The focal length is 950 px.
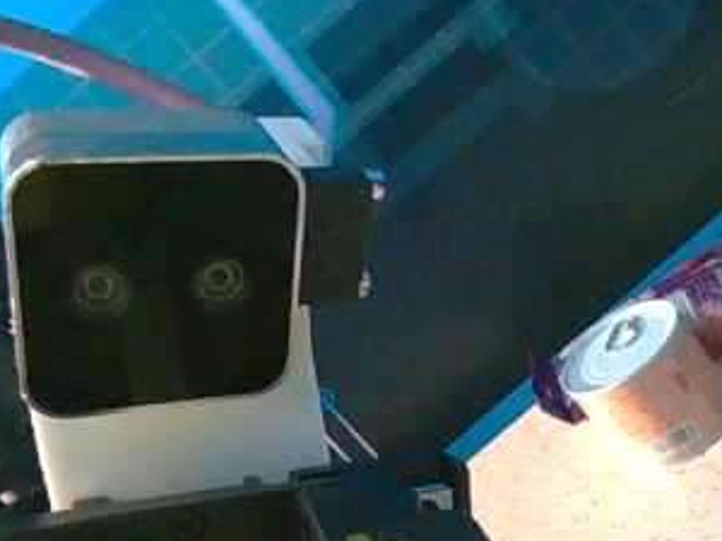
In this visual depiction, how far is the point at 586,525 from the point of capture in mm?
507

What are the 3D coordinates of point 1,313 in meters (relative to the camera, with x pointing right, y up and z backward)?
(-0.082, -0.010, -0.218)

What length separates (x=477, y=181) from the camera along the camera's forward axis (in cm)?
71.8

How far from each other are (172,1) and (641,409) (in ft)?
1.380

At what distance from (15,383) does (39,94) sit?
1.627 feet

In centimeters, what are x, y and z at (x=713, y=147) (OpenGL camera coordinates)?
(27.8, 9.6, -74.0)

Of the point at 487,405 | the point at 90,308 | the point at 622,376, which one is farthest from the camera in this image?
the point at 487,405

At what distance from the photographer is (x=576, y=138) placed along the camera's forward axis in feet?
2.375

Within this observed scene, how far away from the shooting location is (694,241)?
0.740 meters

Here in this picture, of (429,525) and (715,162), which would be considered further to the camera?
(715,162)

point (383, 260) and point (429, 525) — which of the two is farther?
point (383, 260)

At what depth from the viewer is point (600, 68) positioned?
718 millimetres

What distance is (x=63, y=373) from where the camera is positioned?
0.147 m

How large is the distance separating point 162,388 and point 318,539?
35 mm

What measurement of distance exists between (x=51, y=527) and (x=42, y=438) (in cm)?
1.5

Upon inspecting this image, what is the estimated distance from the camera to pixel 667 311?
1.665 feet

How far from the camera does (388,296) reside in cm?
72.2

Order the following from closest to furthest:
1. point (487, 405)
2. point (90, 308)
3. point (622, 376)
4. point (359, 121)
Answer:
point (90, 308)
point (622, 376)
point (359, 121)
point (487, 405)

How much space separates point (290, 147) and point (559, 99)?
60.0 centimetres

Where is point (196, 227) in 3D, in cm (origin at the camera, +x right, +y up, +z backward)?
(-2.5, 0.6, -14.4)

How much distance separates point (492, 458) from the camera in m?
0.653

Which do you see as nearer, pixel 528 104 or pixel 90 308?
pixel 90 308

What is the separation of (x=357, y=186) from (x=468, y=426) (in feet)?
2.028
